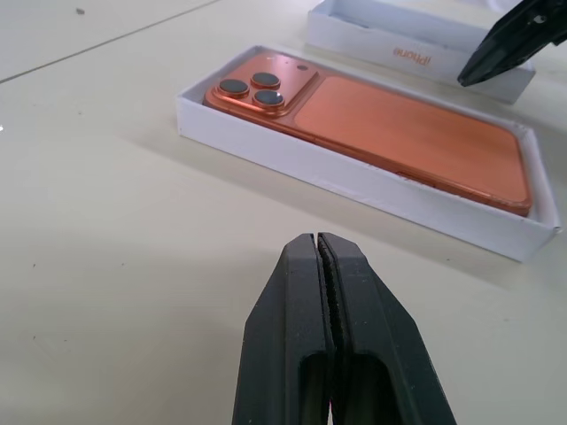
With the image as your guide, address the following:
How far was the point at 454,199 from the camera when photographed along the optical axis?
146 mm

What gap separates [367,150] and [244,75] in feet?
0.269

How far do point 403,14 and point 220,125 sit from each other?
26.2 cm

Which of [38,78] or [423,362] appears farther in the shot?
[38,78]

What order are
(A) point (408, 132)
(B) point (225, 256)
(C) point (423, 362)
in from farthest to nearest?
(A) point (408, 132), (B) point (225, 256), (C) point (423, 362)

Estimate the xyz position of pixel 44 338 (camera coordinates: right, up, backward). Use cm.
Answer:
(-6.9, -3.6, -10.1)

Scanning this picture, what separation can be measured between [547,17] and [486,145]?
0.108 metres

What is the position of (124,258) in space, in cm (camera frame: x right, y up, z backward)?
(-5.6, -1.5, -12.4)

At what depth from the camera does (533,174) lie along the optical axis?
17.3cm

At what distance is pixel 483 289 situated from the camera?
137 millimetres

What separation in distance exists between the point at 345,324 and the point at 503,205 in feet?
0.404

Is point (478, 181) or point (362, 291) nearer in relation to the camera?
point (362, 291)

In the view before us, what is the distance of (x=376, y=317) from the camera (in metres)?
0.064

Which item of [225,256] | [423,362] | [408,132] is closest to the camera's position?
[423,362]

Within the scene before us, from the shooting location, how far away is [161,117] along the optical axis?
0.191 m

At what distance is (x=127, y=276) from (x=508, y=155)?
0.611ft

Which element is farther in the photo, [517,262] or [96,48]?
[96,48]

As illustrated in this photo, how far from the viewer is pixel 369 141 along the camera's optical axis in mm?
166

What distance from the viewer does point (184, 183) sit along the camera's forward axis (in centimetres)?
15.6

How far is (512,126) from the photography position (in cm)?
20.1

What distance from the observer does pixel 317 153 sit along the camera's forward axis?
15.9cm

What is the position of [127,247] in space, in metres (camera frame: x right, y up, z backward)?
(-0.057, -0.011, -0.127)
